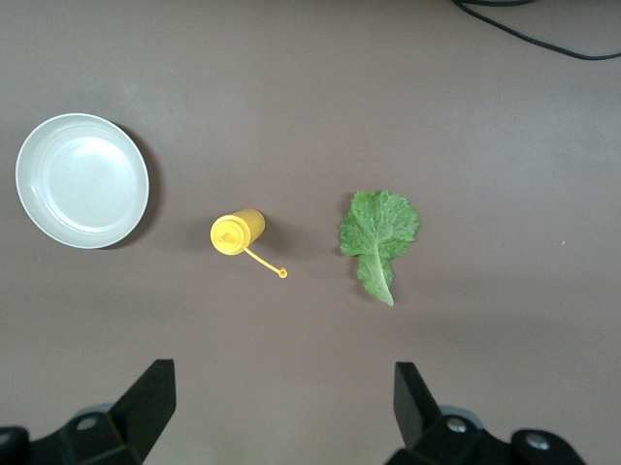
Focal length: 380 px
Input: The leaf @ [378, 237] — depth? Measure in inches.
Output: About 22.0 in
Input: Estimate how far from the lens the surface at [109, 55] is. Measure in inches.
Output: About 21.6 in
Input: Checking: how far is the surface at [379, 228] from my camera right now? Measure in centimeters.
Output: About 56.1 cm
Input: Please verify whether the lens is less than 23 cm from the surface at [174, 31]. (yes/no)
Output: No
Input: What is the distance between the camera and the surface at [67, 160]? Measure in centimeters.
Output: About 56.4 cm
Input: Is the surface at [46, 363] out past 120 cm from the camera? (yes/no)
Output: No
